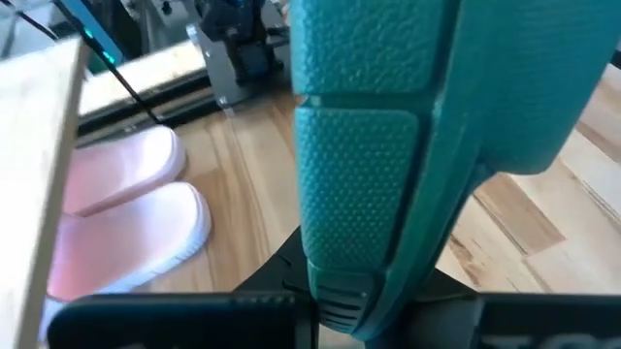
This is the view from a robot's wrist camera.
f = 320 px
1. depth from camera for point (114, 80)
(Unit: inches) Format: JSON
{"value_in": 18}
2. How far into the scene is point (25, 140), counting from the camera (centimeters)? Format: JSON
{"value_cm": 21}
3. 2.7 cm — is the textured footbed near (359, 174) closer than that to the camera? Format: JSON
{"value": false}
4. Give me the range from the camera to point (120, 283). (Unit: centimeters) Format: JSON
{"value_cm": 28}
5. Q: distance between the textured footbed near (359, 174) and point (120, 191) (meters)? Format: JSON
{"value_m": 0.34}
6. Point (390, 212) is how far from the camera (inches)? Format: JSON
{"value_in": 2}
